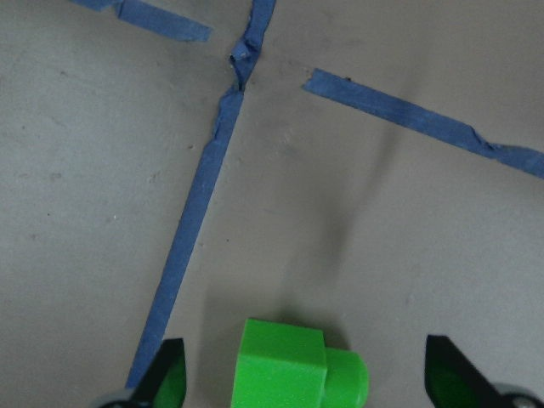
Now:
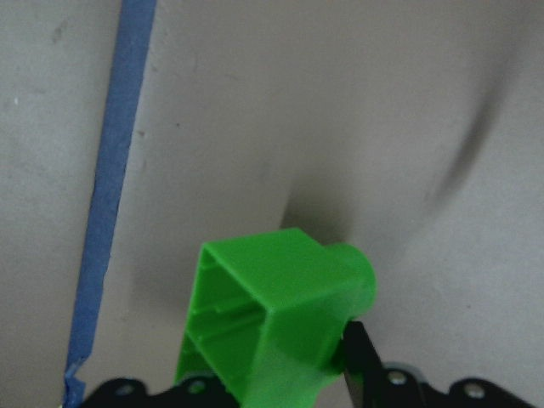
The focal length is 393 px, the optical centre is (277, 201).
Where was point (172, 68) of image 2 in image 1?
[228, 203]
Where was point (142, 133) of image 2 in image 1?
[202, 244]
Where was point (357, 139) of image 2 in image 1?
[355, 255]
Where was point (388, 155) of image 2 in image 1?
[378, 267]
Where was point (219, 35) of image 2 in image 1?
[262, 184]
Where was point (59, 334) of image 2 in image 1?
[116, 395]
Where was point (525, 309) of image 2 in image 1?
hidden
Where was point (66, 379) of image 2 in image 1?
out of view
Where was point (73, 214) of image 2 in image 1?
[143, 300]
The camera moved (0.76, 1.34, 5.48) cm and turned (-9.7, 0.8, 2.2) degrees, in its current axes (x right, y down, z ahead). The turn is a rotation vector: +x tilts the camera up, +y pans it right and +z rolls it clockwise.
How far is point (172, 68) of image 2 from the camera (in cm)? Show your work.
Same point in image 1: (228, 203)
Lens distortion: small
With the camera's turn undone = (228, 203) rotated by (9.7, -0.8, -2.2) degrees = (221, 138)
Parallax in y = 138 - 68 = 70 px
Pixels from centre = 138 - 201 = -63 px
Depth = (focal length * move down - pixels from centre * move ahead) / parallax = (393 * 1.34 - (-63) * 5.48) / 70 = (526.62 - (-345.24)) / 70 = 871.86 / 70 = 12.5 cm
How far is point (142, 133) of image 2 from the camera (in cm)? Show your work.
Same point in image 1: (202, 244)
Lens distortion: small
With the camera's turn undone = (202, 244) rotated by (9.7, -0.8, -2.2) degrees = (197, 180)
Parallax in x = 197 - 142 = 55 px
Pixels from centre = 197 - 277 = -80 px
Depth = (focal length * move right - pixels from centre * move ahead) / parallax = (393 * 0.76 - (-80) * 5.48) / 55 = (298.68 - (-438.4)) / 55 = 737.08 / 55 = 13.4 cm
